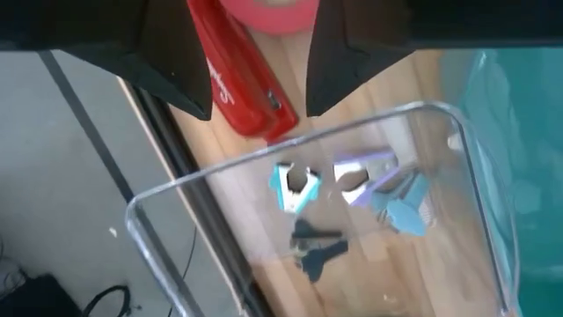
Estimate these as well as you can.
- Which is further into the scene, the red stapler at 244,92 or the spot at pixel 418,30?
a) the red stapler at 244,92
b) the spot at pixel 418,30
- a)
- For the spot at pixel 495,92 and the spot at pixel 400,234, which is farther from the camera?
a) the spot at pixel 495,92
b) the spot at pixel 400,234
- b)
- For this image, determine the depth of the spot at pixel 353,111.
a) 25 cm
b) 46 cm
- a)
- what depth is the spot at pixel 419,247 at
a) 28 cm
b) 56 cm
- a)
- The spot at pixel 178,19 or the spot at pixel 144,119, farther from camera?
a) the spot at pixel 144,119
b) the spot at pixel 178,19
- a)
